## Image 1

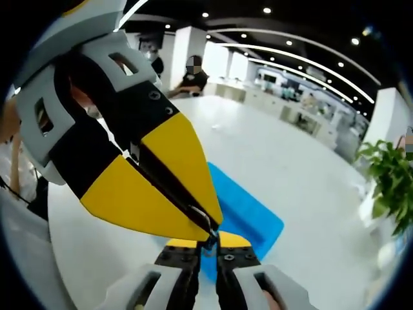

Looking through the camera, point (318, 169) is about 16 inches away.
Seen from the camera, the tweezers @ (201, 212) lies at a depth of 2 inches.
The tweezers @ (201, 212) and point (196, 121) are 20 inches apart.
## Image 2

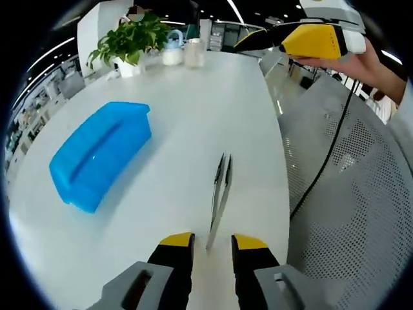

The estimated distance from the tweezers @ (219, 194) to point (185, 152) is 3 inches.
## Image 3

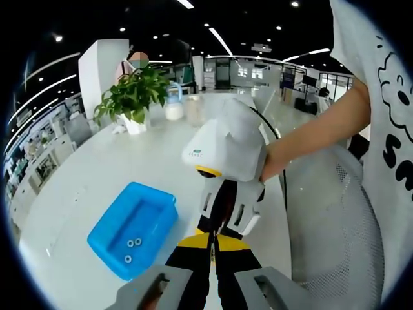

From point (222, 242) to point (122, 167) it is 17 inches.
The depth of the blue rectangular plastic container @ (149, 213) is 10 inches.
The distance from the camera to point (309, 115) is 144 inches.
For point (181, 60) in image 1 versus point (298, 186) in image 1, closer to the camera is point (298, 186) in image 1.
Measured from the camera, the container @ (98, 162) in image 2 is 4 inches away.
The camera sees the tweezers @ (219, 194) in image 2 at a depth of 6 inches.
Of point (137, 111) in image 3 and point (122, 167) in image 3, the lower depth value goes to point (122, 167) in image 3.
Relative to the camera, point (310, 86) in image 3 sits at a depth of 131 inches.
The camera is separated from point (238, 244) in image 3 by 3 inches.
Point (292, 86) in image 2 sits 132 inches from the camera.
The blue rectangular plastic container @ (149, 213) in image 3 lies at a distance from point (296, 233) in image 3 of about 12 inches.
